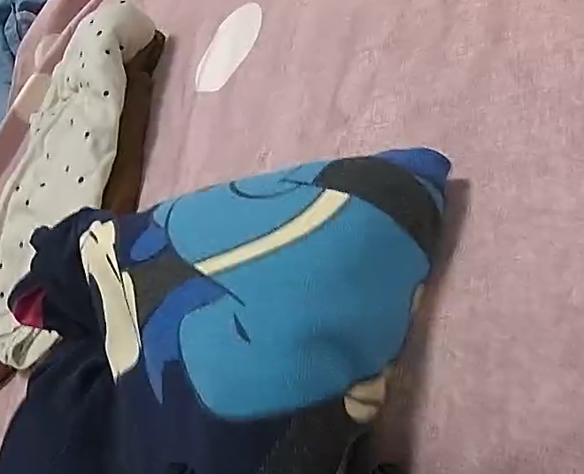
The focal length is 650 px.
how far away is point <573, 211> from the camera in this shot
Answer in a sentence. The camera's distance to point <573, 211> comes out to 0.152 m.
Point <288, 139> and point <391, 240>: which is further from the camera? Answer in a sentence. In this photo, of point <288, 139> and point <391, 240>, the more distant one is point <288, 139>.
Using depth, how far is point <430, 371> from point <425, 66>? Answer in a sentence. Going straight from point <430, 371> to point <425, 66> covers 0.120 m.
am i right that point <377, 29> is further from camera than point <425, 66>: Yes
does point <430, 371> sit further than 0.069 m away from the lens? Yes
